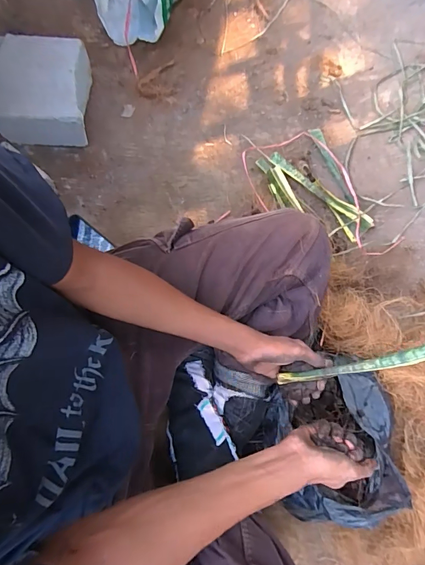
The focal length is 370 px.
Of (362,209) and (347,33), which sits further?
(347,33)

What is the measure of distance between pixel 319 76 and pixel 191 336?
717mm

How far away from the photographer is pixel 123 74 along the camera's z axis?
2.776 ft

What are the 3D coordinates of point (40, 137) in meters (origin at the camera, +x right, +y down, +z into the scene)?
(-0.362, -0.306, 0.768)

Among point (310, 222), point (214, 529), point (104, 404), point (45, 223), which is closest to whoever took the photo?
point (45, 223)

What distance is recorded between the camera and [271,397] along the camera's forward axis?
0.62 m

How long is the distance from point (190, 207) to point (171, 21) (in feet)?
1.62

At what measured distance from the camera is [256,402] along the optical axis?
61.3 centimetres

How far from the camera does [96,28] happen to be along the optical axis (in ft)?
2.84

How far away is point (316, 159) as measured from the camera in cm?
81.7

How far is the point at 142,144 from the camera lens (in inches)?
32.32

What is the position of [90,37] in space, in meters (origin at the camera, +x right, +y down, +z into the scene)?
(-0.290, -0.586, 0.857)

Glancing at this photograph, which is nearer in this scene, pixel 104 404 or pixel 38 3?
pixel 104 404

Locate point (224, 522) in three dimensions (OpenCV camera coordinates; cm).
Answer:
(1.3, 26.5, 43.1)

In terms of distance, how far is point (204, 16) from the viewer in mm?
892

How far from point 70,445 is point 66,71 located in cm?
68.8

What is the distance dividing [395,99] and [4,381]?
0.95m

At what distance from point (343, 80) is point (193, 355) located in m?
0.73

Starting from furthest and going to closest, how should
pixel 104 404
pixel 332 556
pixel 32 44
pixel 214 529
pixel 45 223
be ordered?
pixel 32 44
pixel 332 556
pixel 104 404
pixel 214 529
pixel 45 223

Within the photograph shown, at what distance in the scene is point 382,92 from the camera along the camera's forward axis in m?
0.86

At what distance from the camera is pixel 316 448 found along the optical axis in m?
0.51

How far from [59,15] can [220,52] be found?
1.318 feet

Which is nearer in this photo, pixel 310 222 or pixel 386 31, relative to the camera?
pixel 310 222
